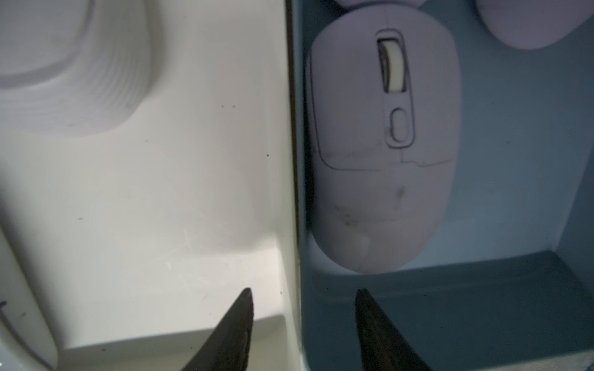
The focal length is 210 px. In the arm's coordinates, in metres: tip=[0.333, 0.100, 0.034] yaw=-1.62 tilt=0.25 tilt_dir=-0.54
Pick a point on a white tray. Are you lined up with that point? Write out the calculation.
White tray: pixel (192, 192)
Spot straight below the gripper: (301, 303)
Offset right in the picture ≈ -0.051 m
Offset up in the picture ≈ 0.044 m
Picture right, in the arm's axes = (cos(yaw), sin(yaw)) = (cos(-1.62), sin(-1.62)) = (-0.049, -0.999)
Picture up, in the arm's axes = (-sin(yaw), cos(yaw)) = (0.999, -0.049)
Move = offset right × picture right + offset up × picture up = -0.051 × (-0.049, -0.999) + 0.044 × (0.999, -0.049) = (0.046, 0.049) m
New position = tip + move = (0.333, 0.100) + (0.046, 0.049) = (0.379, 0.149) m
Distance to move = √(0.046² + 0.049²) = 0.067 m
Lined up (within 0.02 m)? 0.067 ≥ 0.02, so no
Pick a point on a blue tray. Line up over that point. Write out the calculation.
Blue tray: pixel (520, 144)
Spot straight below the gripper: (301, 303)
Offset right in the picture ≈ 0.126 m
Offset up in the picture ≈ 0.065 m
Picture right, in the arm's axes = (cos(yaw), sin(yaw)) = (cos(-1.62), sin(-1.62)) = (-0.049, -0.999)
Picture up, in the arm's axes = (-sin(yaw), cos(yaw)) = (0.999, -0.049)
Move = offset right × picture right + offset up × picture up = 0.126 × (-0.049, -0.999) + 0.065 × (0.999, -0.049) = (0.059, -0.129) m
New position = tip + move = (0.333, 0.100) + (0.059, -0.129) = (0.392, -0.029) m
Distance to move = √(0.059² + (-0.129)²) = 0.142 m
Lined up before moving (within 0.02 m)? 0.142 ≥ 0.02, so no
